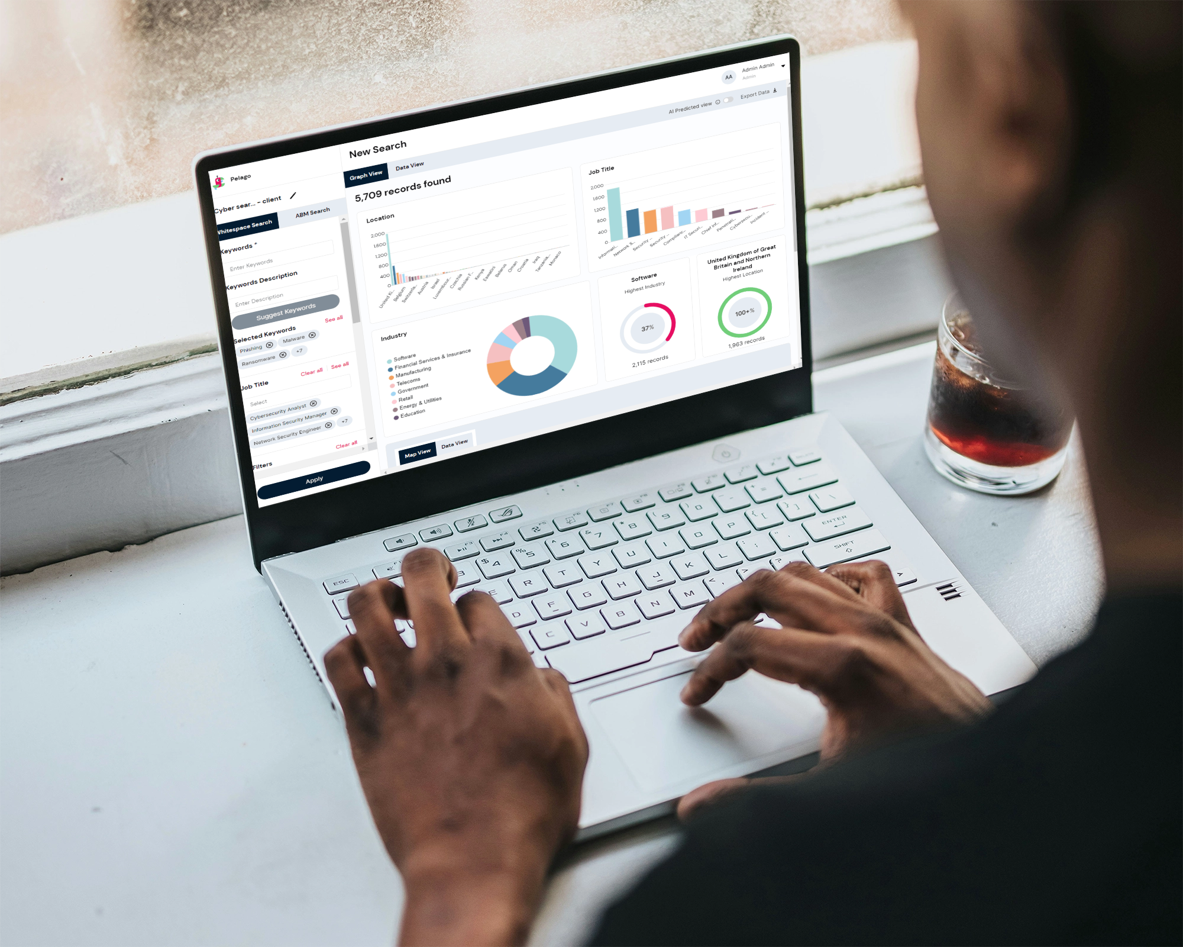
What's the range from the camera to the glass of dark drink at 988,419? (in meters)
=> 0.859 m
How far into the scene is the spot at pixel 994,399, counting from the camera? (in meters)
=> 0.848 m
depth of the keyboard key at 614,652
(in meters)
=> 0.775 m
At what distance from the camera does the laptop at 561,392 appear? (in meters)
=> 0.836 m
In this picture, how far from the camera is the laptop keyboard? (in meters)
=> 0.813 m
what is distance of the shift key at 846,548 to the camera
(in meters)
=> 0.821 m
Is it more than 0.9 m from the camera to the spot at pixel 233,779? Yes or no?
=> No
